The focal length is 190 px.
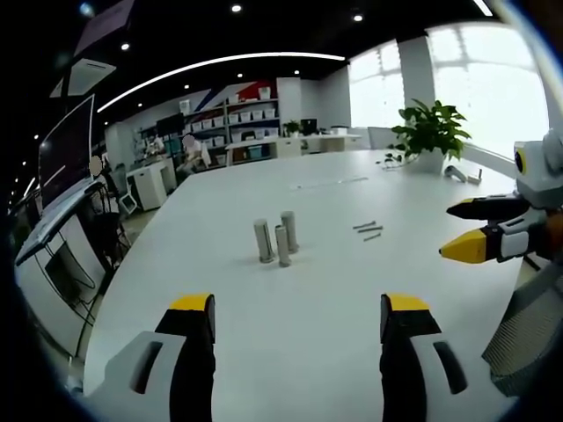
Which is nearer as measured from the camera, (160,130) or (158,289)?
(158,289)

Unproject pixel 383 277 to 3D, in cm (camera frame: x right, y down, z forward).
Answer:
(12.4, 8.4, 22.2)

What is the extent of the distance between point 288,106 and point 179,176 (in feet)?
11.380

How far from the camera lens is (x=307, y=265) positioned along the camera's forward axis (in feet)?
0.862

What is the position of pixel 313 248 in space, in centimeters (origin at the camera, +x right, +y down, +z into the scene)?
(3.3, 5.3, 29.9)

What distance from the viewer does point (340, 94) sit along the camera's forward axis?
3993 mm

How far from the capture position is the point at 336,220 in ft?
1.231

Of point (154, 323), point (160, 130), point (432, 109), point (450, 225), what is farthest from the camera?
point (160, 130)

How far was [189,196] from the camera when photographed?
24.12 inches

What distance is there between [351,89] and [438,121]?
4003mm

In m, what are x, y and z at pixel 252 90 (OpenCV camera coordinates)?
(-1.166, -3.627, 4.425)

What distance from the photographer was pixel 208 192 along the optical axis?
24.88 inches

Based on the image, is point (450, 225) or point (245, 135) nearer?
point (450, 225)

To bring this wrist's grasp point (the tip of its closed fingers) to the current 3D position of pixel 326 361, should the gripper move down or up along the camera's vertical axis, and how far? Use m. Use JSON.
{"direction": "down", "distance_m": 0.079}

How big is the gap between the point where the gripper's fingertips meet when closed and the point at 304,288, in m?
0.114

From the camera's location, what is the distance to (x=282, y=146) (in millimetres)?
2779

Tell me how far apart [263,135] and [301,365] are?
17.154 feet

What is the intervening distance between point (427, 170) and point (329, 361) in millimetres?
909

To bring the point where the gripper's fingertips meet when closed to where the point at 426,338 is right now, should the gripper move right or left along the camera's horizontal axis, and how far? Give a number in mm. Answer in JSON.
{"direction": "right", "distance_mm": 55}

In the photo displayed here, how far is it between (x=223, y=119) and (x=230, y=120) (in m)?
0.187

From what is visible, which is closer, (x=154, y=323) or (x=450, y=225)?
(x=154, y=323)

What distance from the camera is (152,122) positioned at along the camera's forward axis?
375.4cm

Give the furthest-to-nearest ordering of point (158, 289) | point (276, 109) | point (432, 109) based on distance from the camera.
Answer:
1. point (276, 109)
2. point (432, 109)
3. point (158, 289)

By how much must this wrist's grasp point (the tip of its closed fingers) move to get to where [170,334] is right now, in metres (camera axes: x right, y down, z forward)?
(-0.058, -0.006, -0.059)

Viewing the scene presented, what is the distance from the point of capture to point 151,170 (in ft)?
8.463

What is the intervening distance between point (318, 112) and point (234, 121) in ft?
8.296

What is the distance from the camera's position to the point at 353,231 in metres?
0.332
